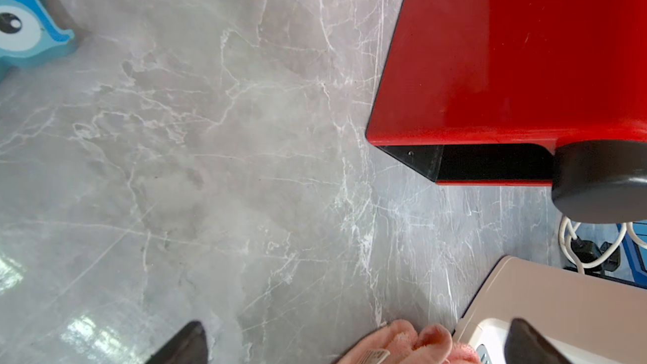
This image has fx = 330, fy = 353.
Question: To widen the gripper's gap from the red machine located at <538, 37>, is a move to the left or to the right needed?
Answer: left

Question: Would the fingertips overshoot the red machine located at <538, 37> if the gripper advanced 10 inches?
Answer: yes

